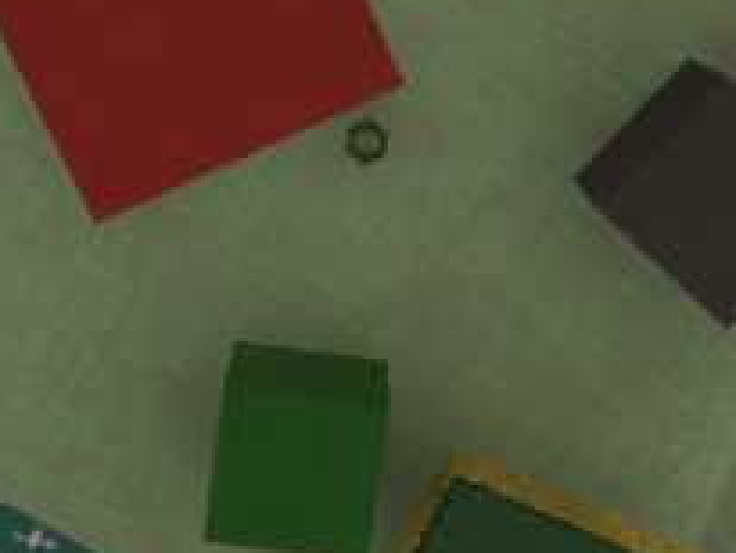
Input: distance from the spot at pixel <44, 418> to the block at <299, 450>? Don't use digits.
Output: eight centimetres
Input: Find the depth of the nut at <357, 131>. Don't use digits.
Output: thirty-eight centimetres
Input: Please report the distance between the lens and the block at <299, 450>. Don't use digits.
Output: thirty-seven centimetres
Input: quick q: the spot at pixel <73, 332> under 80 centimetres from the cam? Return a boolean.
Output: true
